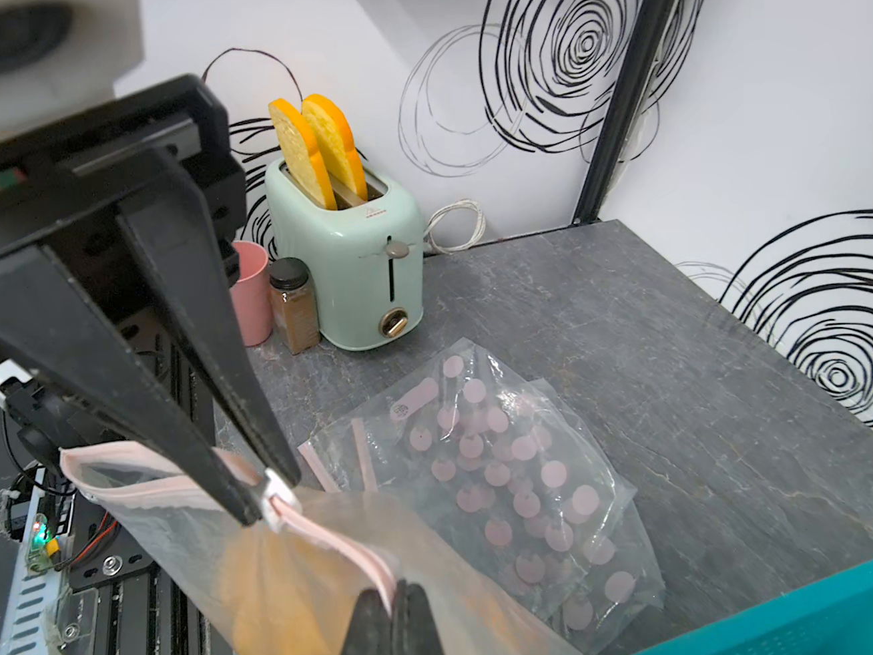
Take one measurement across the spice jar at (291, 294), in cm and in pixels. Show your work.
Actual span ≈ 10.6 cm
Endpoints: (286, 258), (300, 350)
Span in the image = sqrt((300 - 286)^2 + (350 - 258)^2) = 93 px
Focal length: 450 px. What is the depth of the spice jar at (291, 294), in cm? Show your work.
Depth = focal length * actual span / span in the image = 450 * 10.6 / 93 = 51.3 cm
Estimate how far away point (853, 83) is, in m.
0.475
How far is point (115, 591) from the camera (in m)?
0.380
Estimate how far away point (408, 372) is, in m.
0.544
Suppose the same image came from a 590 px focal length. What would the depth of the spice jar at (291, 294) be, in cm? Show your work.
Depth = focal length * actual span / span in the image = 590 * 10.6 / 93 = 67.2 cm
